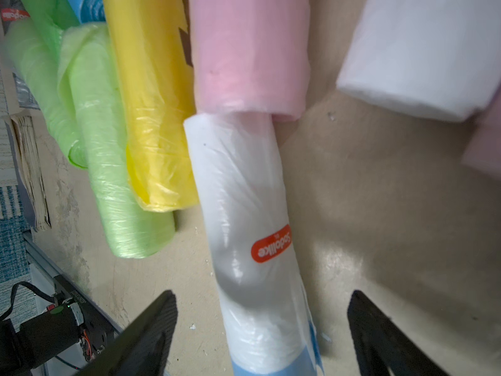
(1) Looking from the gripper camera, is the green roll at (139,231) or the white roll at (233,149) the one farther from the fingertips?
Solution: The green roll.
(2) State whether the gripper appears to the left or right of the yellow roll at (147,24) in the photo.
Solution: Right.
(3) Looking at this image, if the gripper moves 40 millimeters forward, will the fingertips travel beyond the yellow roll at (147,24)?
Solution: Nope.
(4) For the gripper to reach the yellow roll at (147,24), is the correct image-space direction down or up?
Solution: Up.
